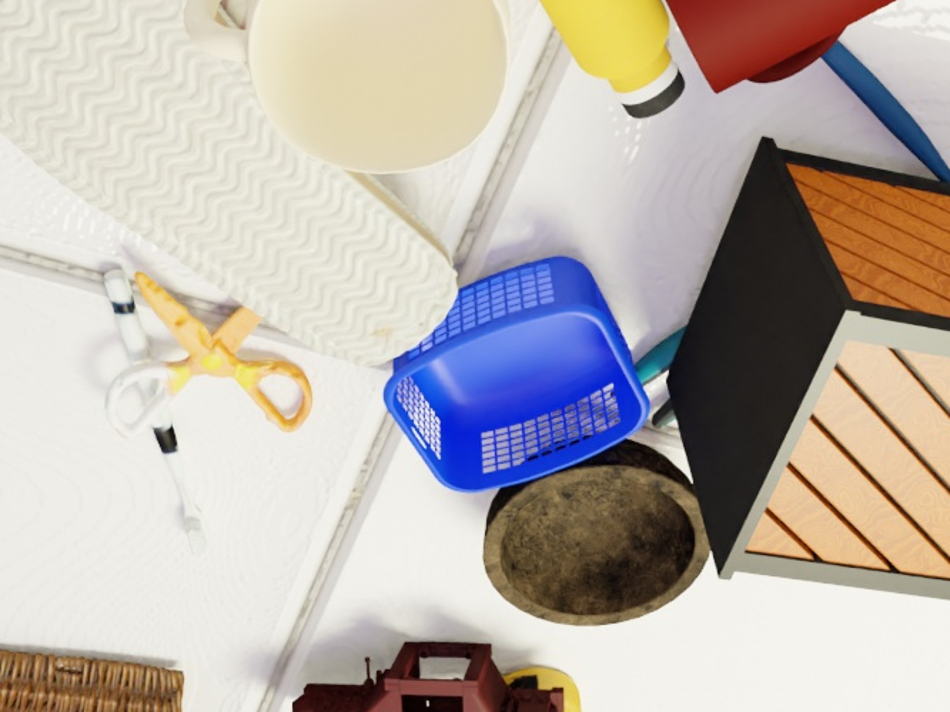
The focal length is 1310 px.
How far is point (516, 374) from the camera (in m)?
0.614
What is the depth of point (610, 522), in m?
0.682
